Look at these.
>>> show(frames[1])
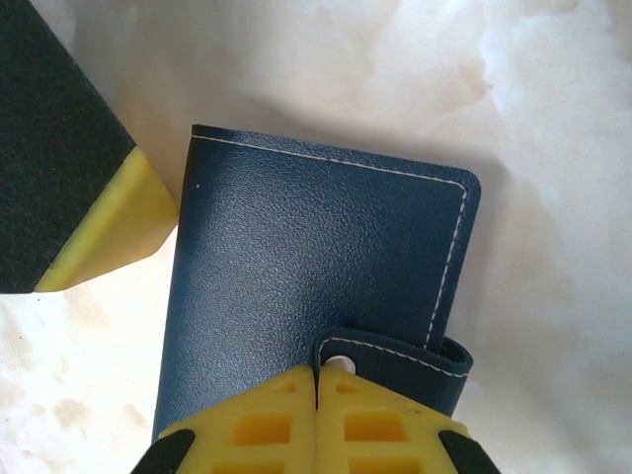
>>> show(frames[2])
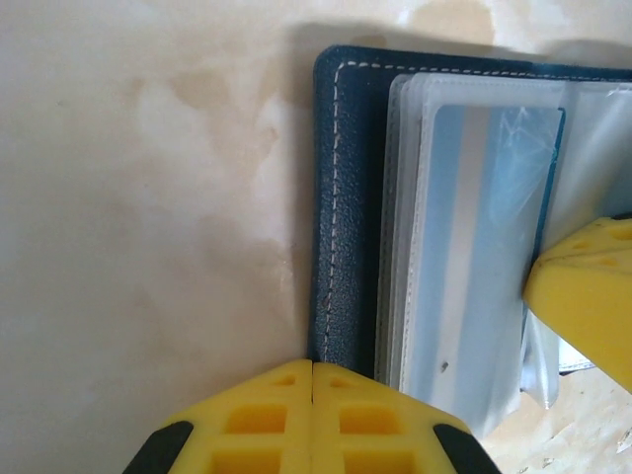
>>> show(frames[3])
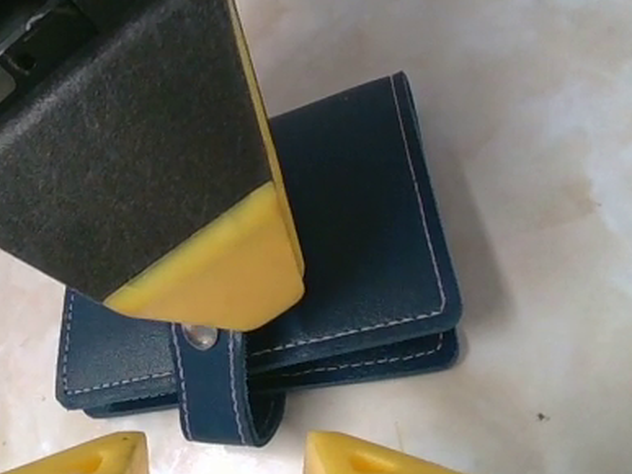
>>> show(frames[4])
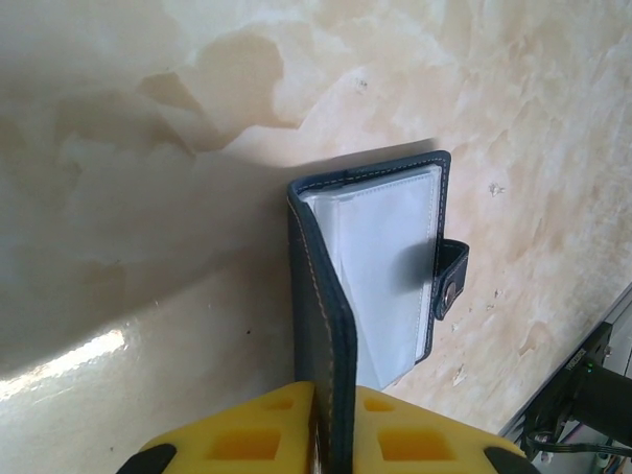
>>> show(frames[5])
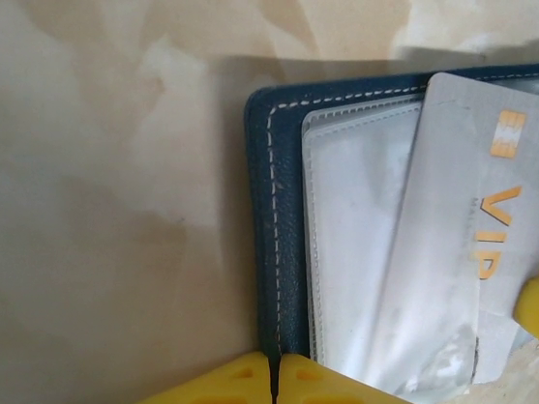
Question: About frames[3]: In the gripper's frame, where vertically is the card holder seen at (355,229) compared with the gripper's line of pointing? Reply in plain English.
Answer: To line the gripper up with the card holder seen at (355,229) in its own frame, it must move 0.006 m up.

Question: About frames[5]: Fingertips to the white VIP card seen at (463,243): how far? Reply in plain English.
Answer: The separation between the fingertips and the white VIP card seen at (463,243) measures 0.060 m.

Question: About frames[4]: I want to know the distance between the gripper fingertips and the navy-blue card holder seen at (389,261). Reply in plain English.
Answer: Distance from the claw tips to the navy-blue card holder seen at (389,261) is estimated at 0.073 m.

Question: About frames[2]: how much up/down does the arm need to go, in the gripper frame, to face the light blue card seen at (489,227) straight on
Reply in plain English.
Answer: The up/down move of the end effector in its own frame that lines it up with the light blue card seen at (489,227) is 0.035 m up.

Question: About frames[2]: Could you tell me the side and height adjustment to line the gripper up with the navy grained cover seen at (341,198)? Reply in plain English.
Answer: Getting the TCP in line with the navy grained cover seen at (341,198) takes 0.006 m to the right and 0.044 m up.

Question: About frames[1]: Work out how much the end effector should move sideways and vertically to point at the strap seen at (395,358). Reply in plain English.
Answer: The alignment correction needed for the strap seen at (395,358) in the gripper's own frame is 0.019 m to the right and 0.006 m up.

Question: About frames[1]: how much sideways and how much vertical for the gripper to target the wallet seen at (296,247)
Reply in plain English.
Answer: Aiming the tool tip at the wallet seen at (296,247) without moving forward requires 0.006 m to the left and 0.027 m up.

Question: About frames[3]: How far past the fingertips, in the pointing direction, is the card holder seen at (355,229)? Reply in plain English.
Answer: The card holder seen at (355,229) lies ahead of the gripper tips, along the gripper axis, by 0.065 m.

